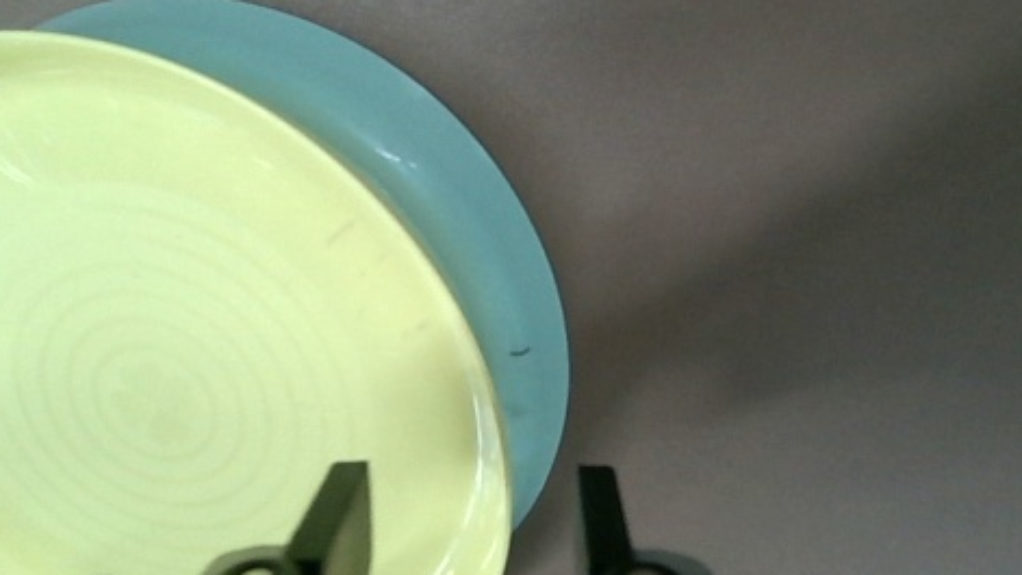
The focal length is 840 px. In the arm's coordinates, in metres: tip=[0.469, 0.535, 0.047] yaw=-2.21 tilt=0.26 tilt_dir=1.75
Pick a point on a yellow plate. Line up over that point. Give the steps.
Yellow plate: pixel (124, 309)
Going straight down, the gripper lands at: (504, 438)
Offset right in the picture ≈ -0.096 m
Offset up in the picture ≈ 0.022 m
Picture right, in the arm's axes = (cos(yaw), sin(yaw)) = (cos(-2.21), sin(-2.21)) = (-0.597, -0.803)
Picture up, in the arm's axes = (-sin(yaw), cos(yaw)) = (0.803, -0.597)
Move = offset right × picture right + offset up × picture up = -0.096 × (-0.597, -0.803) + 0.022 × (0.803, -0.597) = (0.075, 0.064) m
New position = tip + move = (0.469, 0.535) + (0.075, 0.064) = (0.544, 0.599) m
Length of the move = √(0.075² + 0.064²) = 0.099 m
Lined up before moving (within 0.02 m)? 0.099 ≥ 0.02, so no
